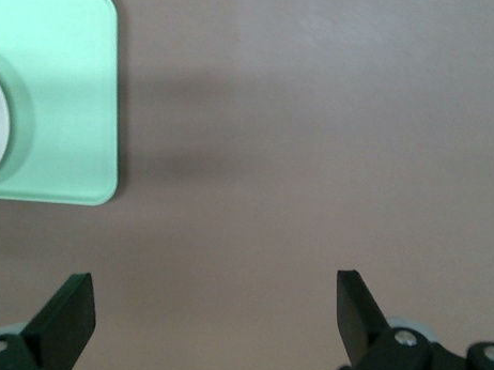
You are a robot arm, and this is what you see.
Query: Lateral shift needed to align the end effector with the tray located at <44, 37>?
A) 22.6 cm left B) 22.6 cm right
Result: A
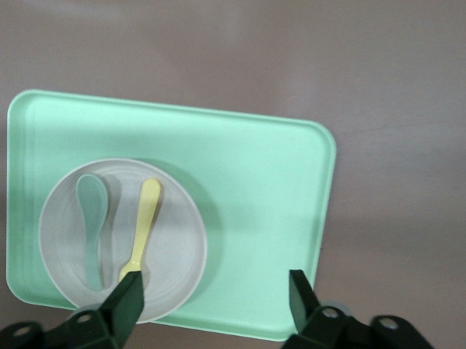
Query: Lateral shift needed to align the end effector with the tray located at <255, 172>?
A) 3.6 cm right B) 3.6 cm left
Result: A
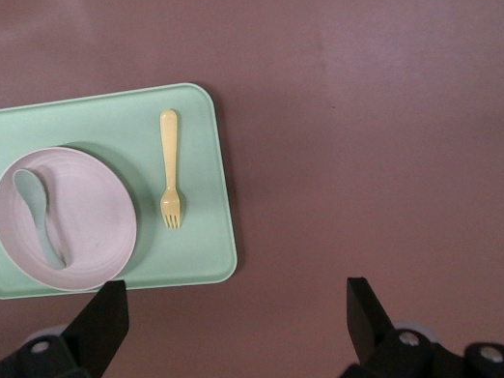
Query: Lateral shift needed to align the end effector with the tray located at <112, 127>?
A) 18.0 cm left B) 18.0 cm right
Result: A
